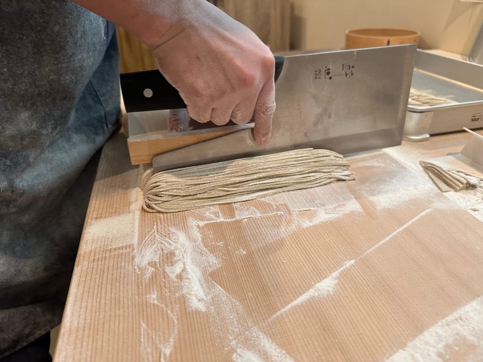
### how far away is the small noodle bundle located at 241,179 from the camera in this shot
A: 5740 mm
B: 2615 mm
C: 542 mm
D: 1191 mm
C

### Which is further off, the knife handle located at 158,90 or the wooden container located at 379,37?
A: the wooden container
B: the knife handle
A

### Find the true width of the knife handle located at 158,90.
A: 22 mm
B: 31 mm
C: 65 mm
D: 45 mm
D

### Check which is bigger: the small noodle bundle located at 241,179 or the wooden container located at 379,37.
A: the small noodle bundle
B: the wooden container
A

### How long does the knife handle located at 158,90 measure from end to end?
A: 181 mm
B: 107 mm
A

### Tell me how far it is between the small noodle bundle located at 241,179 and the wooden container located at 379,37.
A: 432 mm
B: 4421 mm
C: 2036 mm
D: 938 mm
A

